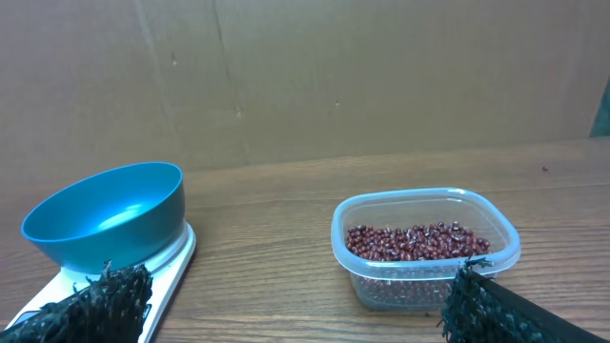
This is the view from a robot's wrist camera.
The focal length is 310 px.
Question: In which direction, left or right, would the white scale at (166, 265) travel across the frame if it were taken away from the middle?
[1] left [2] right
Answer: 1

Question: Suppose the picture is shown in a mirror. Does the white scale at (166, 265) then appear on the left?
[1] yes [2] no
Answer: 2

